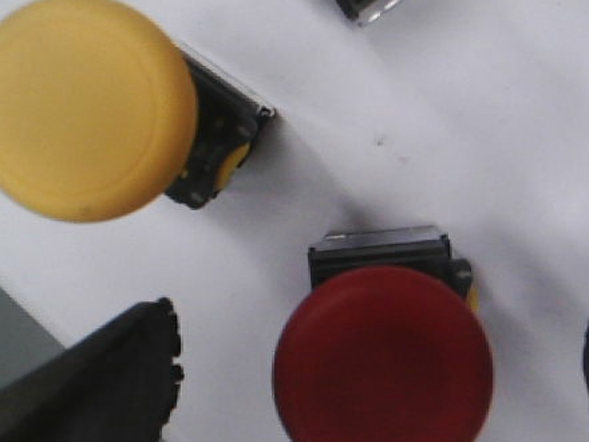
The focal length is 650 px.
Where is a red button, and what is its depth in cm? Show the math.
Position in the image: (386, 378)
Edge pixels: (273, 377), (491, 377)
Size in pixels = 491 - 273 = 218 px
True size ~ 3.8 cm
Depth = focal length * true size / size in pixels = 650 * 3.8 / 218 = 11.3 cm
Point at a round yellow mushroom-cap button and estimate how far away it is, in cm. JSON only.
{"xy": [82, 97], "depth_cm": 10.9}
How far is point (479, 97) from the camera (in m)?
0.183
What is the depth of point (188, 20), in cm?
18.2
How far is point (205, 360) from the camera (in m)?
0.189
